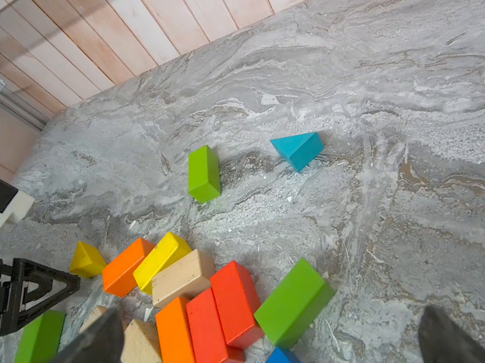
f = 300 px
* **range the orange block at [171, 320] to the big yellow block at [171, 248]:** 7 cm
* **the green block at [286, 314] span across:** 4 cm
